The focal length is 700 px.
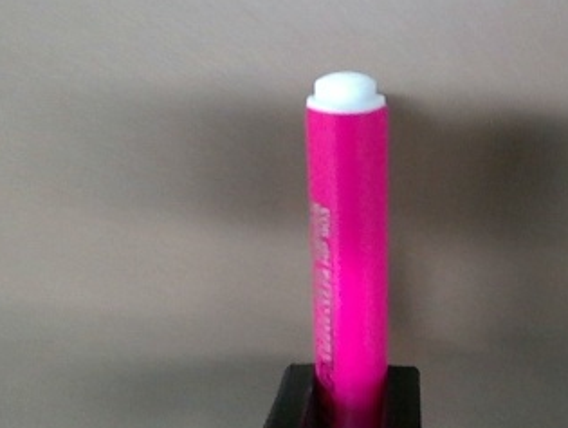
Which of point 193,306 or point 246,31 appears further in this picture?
point 193,306

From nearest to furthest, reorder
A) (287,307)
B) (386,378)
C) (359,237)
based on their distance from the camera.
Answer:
(359,237) < (386,378) < (287,307)

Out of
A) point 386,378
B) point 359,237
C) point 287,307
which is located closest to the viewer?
point 359,237

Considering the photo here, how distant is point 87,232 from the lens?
0.185 meters

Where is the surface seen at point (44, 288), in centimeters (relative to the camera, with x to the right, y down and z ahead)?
(-6.0, 1.8, 19.1)

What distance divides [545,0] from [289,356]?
10.9cm

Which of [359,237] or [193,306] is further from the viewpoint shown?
[193,306]

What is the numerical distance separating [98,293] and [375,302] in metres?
0.081

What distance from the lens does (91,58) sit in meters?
0.171

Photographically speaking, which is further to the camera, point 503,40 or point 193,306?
point 193,306

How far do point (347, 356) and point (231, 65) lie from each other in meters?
0.072

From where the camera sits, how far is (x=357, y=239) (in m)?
0.135

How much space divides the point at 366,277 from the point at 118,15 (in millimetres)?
85

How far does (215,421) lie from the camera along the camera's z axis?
19.7 cm

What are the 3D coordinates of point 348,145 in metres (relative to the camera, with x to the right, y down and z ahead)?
(0.012, -0.013, 0.128)

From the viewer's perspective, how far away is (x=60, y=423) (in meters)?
0.203

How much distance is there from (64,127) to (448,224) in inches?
3.78

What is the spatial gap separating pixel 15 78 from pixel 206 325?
0.250 feet

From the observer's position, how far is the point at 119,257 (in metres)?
0.186

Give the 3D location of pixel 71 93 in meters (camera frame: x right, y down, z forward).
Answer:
(-0.050, -0.029, 0.174)

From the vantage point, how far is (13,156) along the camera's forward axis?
0.595ft

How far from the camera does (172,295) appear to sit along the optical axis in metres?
0.187

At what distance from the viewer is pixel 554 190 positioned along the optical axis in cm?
16.3
